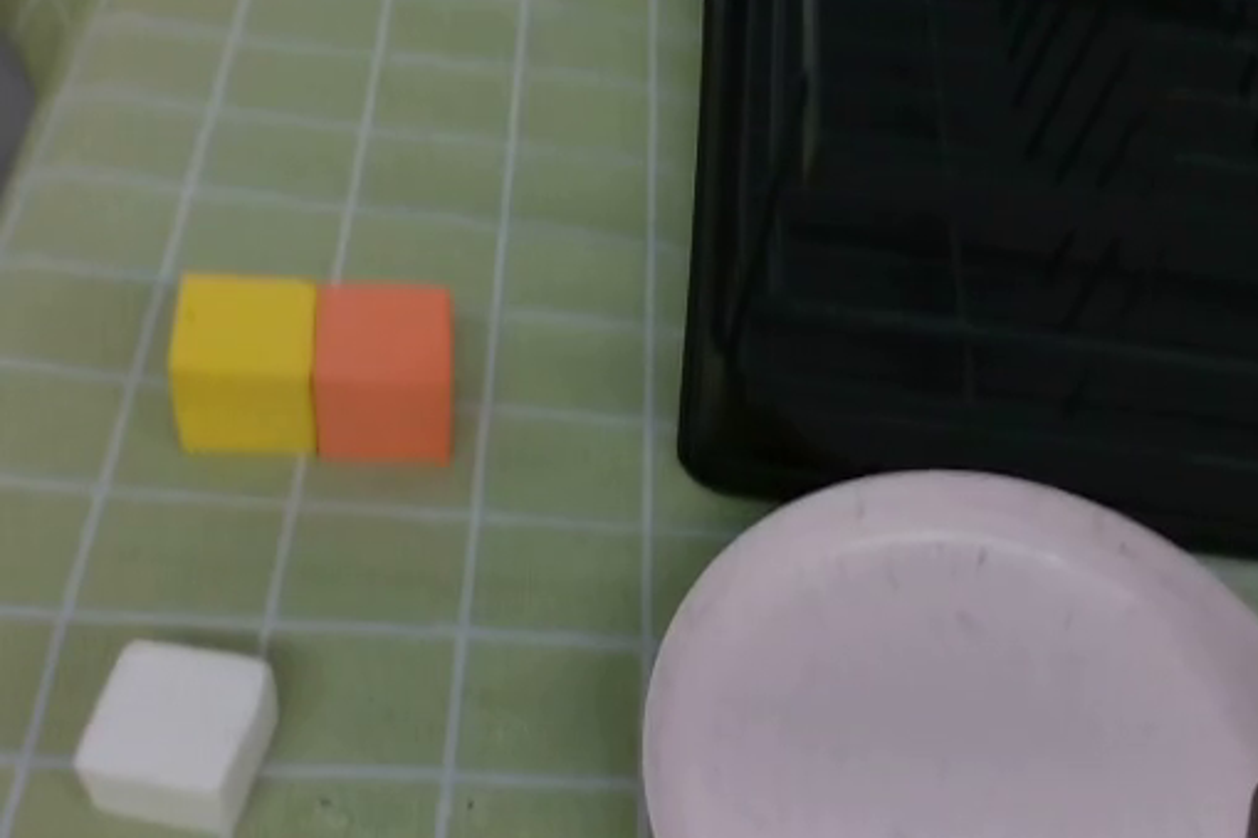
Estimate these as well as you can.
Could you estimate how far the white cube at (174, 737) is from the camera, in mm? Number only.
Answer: 343
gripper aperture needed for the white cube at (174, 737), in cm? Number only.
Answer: 4.1
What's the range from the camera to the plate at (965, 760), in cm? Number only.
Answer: 40.7
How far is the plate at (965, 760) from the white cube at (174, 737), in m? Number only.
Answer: 0.200
